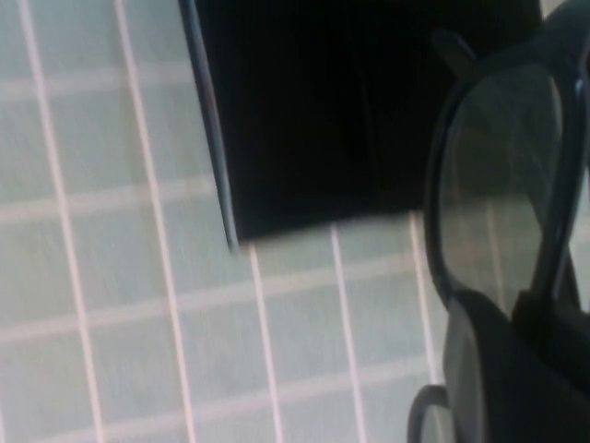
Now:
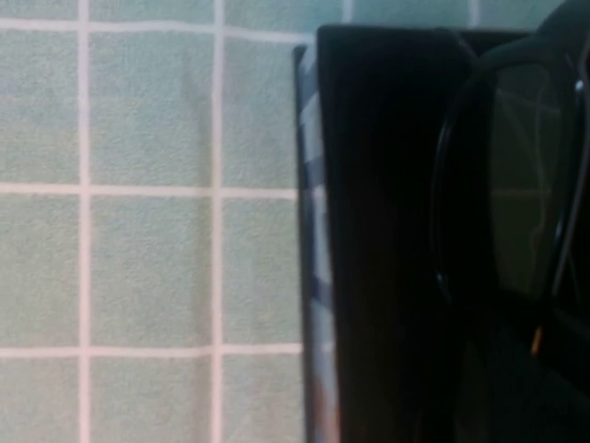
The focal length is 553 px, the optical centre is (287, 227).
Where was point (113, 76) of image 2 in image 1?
out of view
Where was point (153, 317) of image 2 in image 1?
[88, 65]
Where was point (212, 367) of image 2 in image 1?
[135, 97]
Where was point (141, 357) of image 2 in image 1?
[85, 94]
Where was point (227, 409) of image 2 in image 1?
[151, 124]
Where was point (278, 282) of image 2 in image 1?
[171, 35]
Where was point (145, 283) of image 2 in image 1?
[78, 43]
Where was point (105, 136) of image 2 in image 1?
out of view
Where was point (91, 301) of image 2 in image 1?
[43, 59]
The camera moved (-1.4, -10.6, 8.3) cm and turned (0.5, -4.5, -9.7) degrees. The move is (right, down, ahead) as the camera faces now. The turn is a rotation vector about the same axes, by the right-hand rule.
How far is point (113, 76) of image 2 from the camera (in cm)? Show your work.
In image 1: out of view, so can't triangulate
Depth ~ 16.3 cm
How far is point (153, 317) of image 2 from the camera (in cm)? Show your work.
In image 1: (88, 65)
Lens distortion: small
Without the rotation = (88, 65) rotated by (-0.5, 4.5, 9.7) degrees = (165, 47)
Parallax in y = 47 - 317 = -270 px
Pixels from centre = 47 - 227 = -180 px
Depth = (focal length * move down - pixels from centre * move ahead) / parallax = (553 * (-10.6) - (-180) * 8.3) / (-270) = (-5861.8 - (-1494)) / (-270) = -4367.8 / (-270) = 16.2 cm
